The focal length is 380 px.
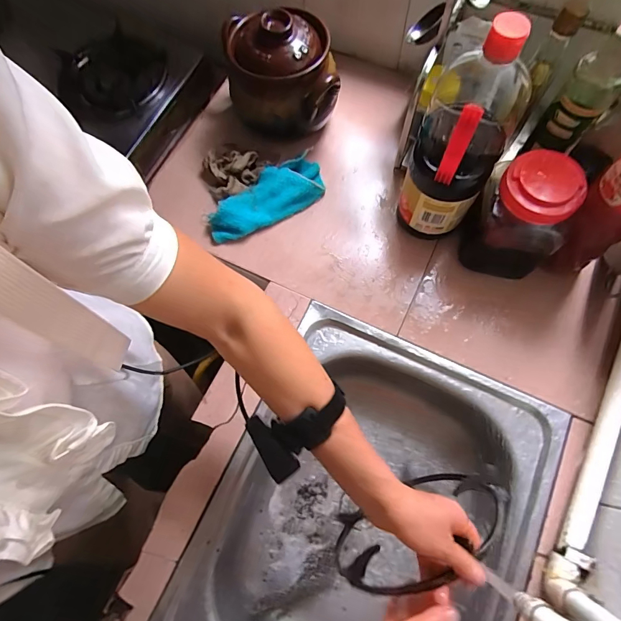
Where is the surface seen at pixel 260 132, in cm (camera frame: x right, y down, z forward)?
(-9.1, -32.5, 69.5)

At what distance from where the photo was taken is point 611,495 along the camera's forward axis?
464 mm

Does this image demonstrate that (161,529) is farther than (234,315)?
Yes

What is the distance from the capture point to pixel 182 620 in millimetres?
467

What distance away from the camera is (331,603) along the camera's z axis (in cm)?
56.8

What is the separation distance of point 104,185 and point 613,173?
0.52m

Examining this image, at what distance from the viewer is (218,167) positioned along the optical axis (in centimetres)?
65.5

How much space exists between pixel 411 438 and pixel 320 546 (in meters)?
0.22

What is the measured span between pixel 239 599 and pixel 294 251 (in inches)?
20.51

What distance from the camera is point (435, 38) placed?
0.56 metres

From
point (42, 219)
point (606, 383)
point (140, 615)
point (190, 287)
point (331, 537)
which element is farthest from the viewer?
point (331, 537)

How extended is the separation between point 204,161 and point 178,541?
1.915 ft

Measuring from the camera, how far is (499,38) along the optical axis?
0.35m

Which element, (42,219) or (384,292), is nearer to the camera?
(42,219)

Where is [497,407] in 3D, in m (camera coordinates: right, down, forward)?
(0.264, 0.137, 0.539)

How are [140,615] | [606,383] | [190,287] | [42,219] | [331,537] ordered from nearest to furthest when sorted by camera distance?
[42,219], [190,287], [140,615], [606,383], [331,537]

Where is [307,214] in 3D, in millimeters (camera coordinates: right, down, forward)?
(-6, -162, 647)

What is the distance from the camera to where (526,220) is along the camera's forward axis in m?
0.47

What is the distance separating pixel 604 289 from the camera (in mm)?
586

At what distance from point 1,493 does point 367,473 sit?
27.8 centimetres

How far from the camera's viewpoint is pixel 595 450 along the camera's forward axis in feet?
1.64

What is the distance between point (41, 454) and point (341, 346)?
419 mm

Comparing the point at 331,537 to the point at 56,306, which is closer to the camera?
the point at 56,306
